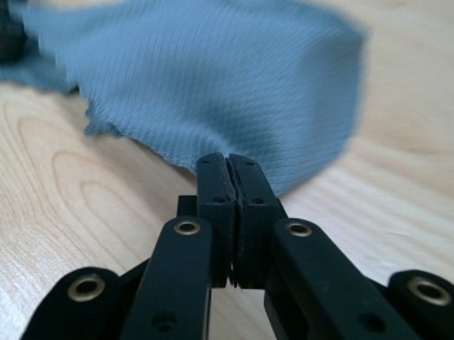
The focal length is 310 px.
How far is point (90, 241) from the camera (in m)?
0.122
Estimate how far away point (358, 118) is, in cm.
15.5
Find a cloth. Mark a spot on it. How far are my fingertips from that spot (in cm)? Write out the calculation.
Where the fingertips would meet: pixel (223, 187), depth ≈ 11.2 cm
Cloth: pixel (219, 92), depth ≈ 13.4 cm
Ahead = object depth − fingertip depth = 13.4 − 11.2 = 2.2 cm
Right of the fingertips ≈ 0.0 cm
Down from the fingertips ≈ -4.0 cm
Total distance = √(ahead² + right² + down²) = √(2.2² + 0.0² + (-4.0)²) = 4.6 cm
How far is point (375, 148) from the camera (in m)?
0.147
